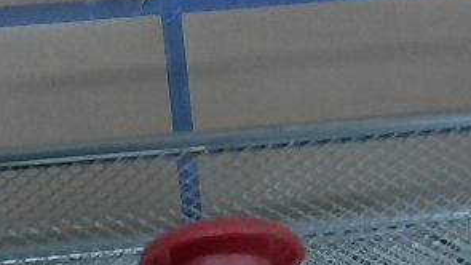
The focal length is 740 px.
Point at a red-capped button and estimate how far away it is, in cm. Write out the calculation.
Position in the image: (238, 243)
Endpoints: (141, 259), (301, 239)
Span in the image = sqrt((301 - 141)**2 + (259 - 239)**2) = 161 px
True span ~ 3.7 cm
Distance from the camera = focal length * true span / span in the image = 740 * 3.7 / 161 = 17.0 cm
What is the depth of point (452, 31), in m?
0.377
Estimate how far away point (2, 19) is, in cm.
35.7
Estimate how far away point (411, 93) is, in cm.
37.5
